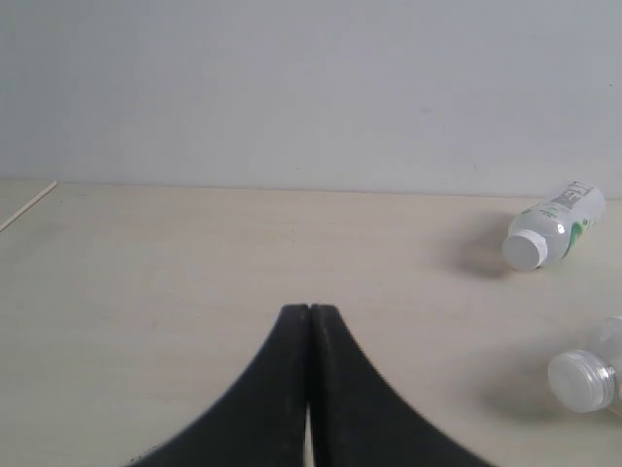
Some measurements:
Q: How far would the fingers have to move in a straight line to touch the white cap at column 582, row 380?
A) 25.8 inches
B) 11.4 inches
C) 17.1 inches
A: B
